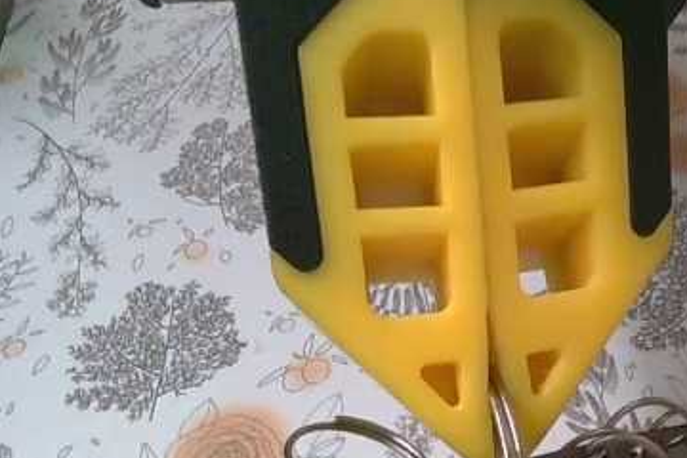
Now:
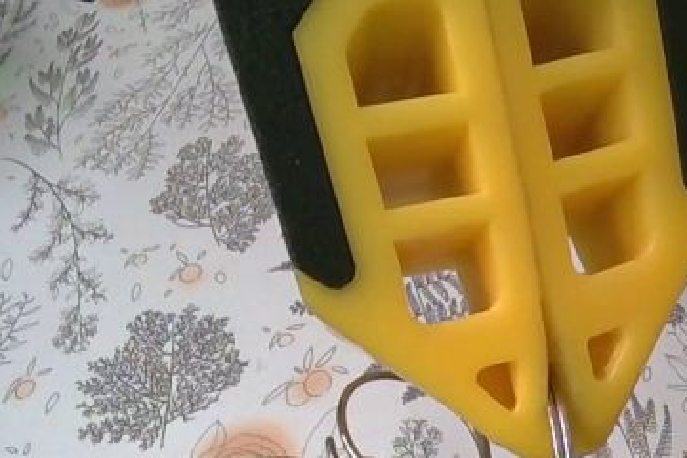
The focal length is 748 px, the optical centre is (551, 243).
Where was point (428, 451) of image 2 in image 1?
[422, 448]
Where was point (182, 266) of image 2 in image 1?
[187, 241]
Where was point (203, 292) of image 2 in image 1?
[206, 270]
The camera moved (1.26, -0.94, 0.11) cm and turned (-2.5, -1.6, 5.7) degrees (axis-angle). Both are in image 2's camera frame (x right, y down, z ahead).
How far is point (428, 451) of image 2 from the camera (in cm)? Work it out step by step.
In image 1: (422, 448)
Lens distortion: small
Without the rotation = (422, 448) rotated by (2.5, 1.6, -5.7) degrees = (464, 423)
Parallax in x = 464 - 428 = 36 px
Pixels from centre = 464 - 551 = -87 px
Depth = (focal length * move right - pixels from centre * move ahead) / parallax = (748 * 1.26 - (-87) * 0.11) / 36 = (942.48 - (-9.57)) / 36 = 952.05 / 36 = 26.4 cm
